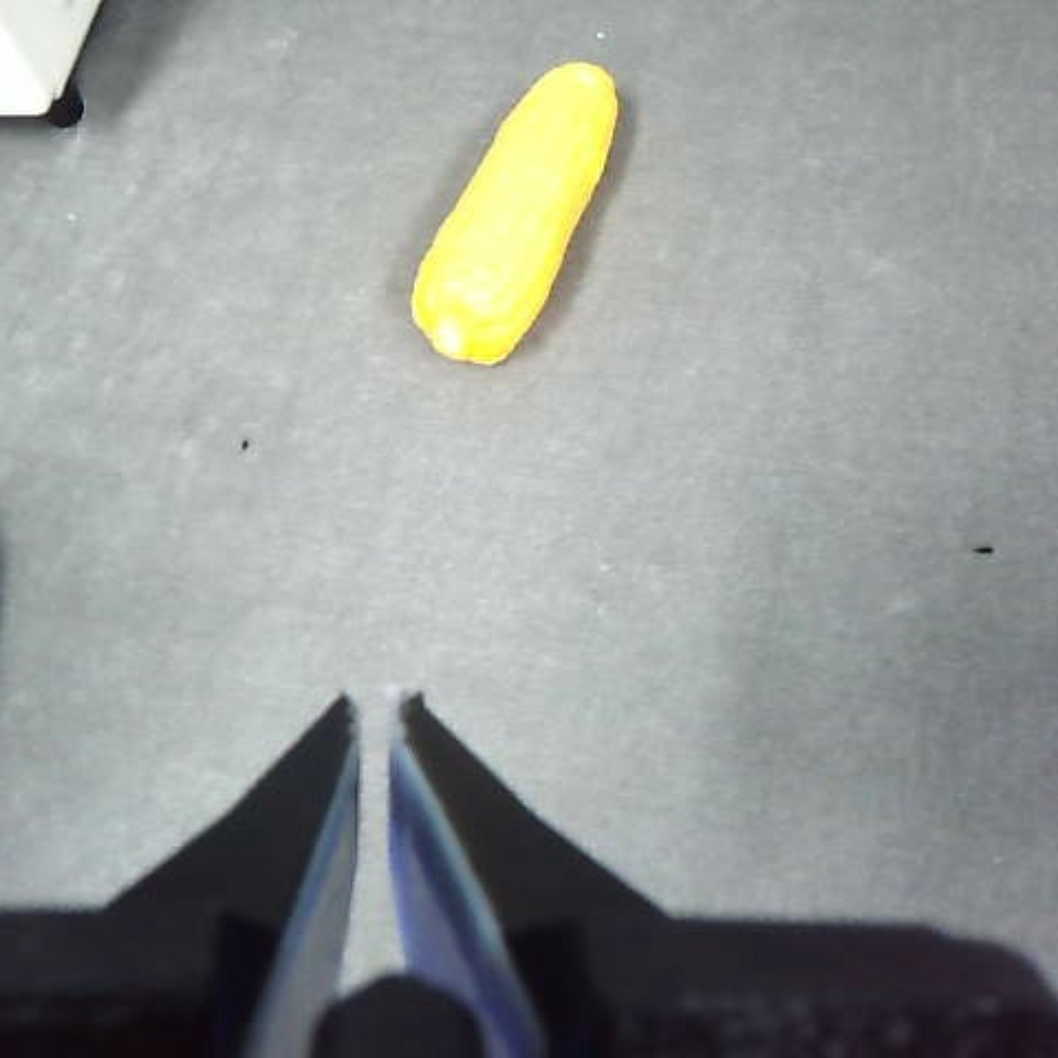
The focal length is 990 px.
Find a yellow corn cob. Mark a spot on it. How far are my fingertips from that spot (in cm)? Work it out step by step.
Where the fingertips would meet: at (384, 717), depth ≈ 13.4 cm
Yellow corn cob: at (488, 270), depth ≈ 33.1 cm
Ahead = object depth - fingertip depth = 33.1 - 13.4 = 19.7 cm
Right of the fingertips ≈ 3.4 cm
Down from the fingertips ≈ -11.1 cm
Straight-line distance = √(ahead² + right² + down²) = √(19.7² + 3.4² + (-11.1)²) = 22.9 cm
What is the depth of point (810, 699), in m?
0.295
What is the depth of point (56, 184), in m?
0.442
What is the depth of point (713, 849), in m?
0.284
